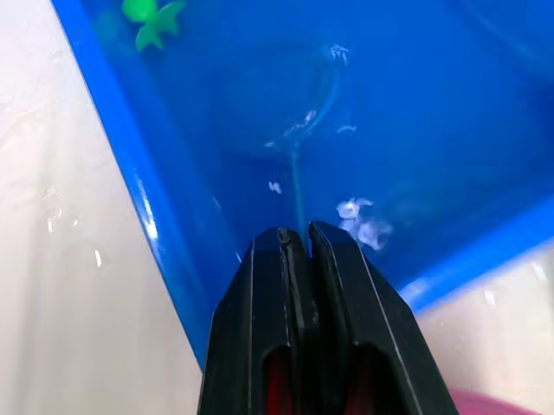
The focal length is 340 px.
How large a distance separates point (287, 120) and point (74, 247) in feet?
0.477

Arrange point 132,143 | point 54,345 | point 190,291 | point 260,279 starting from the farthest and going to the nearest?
point 54,345 > point 132,143 > point 190,291 > point 260,279

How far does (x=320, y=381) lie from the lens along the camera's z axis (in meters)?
0.061

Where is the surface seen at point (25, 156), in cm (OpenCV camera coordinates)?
(-16.2, -3.0, 21.4)

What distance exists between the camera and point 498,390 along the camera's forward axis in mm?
146

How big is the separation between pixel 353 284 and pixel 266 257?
0.019 m

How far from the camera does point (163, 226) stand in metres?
0.100

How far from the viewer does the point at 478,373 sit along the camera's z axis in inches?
5.84

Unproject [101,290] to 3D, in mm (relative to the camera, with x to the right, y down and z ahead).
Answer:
(-98, 48, 187)

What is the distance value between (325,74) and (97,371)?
0.191 meters

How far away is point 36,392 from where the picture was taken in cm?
17.9

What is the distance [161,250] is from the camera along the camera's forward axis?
3.75 inches

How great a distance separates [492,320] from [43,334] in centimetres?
23.3

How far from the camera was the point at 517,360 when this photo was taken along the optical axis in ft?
0.487

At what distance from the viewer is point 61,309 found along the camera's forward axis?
18.8cm

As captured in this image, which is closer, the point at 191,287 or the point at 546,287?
the point at 191,287

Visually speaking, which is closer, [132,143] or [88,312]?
[132,143]

